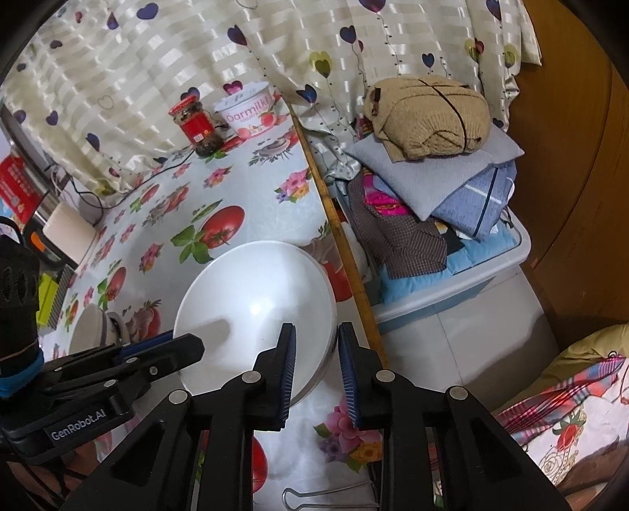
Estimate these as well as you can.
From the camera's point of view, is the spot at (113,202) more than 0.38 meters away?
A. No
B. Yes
B.

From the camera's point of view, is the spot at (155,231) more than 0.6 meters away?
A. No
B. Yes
A.

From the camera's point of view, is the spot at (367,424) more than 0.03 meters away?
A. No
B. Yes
B.

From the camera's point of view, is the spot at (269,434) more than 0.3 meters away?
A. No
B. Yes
A.

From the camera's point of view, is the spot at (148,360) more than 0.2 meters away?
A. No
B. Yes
A.

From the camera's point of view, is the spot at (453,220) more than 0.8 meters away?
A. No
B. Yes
A.

